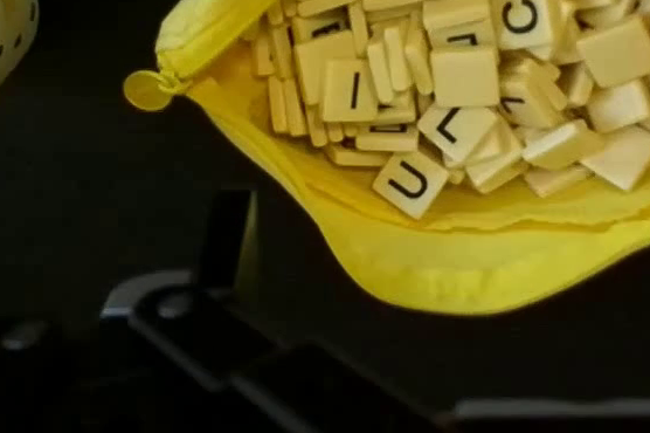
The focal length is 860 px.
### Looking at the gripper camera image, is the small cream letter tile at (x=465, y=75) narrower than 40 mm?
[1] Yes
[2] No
1

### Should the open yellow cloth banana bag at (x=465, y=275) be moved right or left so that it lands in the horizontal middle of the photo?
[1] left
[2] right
1

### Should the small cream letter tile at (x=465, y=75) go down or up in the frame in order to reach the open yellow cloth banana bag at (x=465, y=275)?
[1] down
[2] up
1

